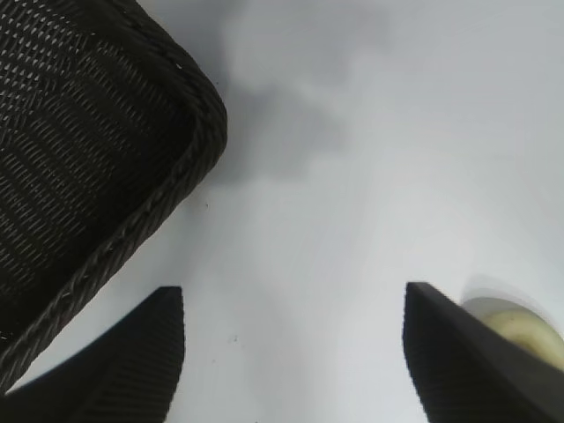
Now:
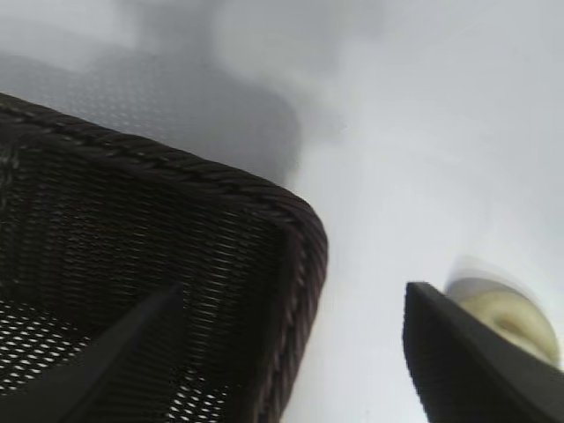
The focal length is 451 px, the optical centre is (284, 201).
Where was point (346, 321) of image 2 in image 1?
[359, 339]
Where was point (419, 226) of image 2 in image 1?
[432, 245]
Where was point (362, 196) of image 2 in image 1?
[375, 214]
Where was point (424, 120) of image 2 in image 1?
[436, 139]
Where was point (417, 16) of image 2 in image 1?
[429, 37]
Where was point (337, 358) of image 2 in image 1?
[350, 377]
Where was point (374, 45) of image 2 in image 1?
[387, 65]
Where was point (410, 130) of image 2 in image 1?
[422, 149]
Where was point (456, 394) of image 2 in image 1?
on the gripper
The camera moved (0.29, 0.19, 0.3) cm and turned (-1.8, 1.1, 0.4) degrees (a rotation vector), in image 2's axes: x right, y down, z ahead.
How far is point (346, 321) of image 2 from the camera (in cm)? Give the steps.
In image 1: (359, 339)
Lens distortion: small
Without the rotation = (359, 339) rotated by (1.8, -1.1, -0.4) degrees = (350, 323)
Disparity in x = 350 - 346 = 4 px, too small to triangulate
Estimated depth ≈ 30.2 cm
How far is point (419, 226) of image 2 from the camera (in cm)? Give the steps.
In image 1: (432, 245)
Lens distortion: small
Without the rotation = (432, 245) rotated by (1.8, -1.1, -0.4) degrees = (422, 230)
Disparity in y = 230 - 226 = 4 px, too small to triangulate
Estimated depth ≈ 29.4 cm
